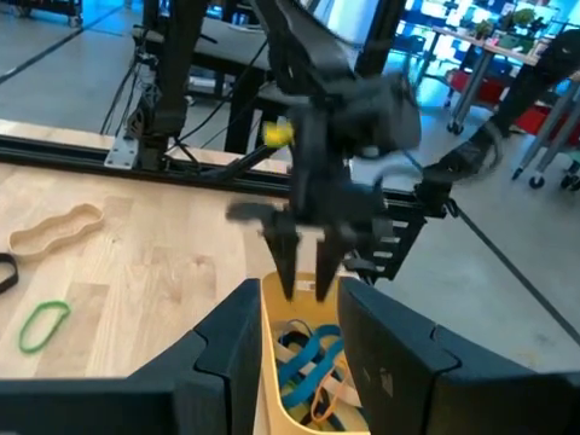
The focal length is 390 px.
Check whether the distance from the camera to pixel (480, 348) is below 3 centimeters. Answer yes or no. no
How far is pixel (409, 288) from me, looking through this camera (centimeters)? 203.9 centimeters
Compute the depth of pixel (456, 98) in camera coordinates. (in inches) 192.2 inches
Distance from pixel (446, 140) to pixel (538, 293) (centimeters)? 219.6 centimeters
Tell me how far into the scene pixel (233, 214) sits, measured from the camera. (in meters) 0.391 meters
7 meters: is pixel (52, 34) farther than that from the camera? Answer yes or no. no
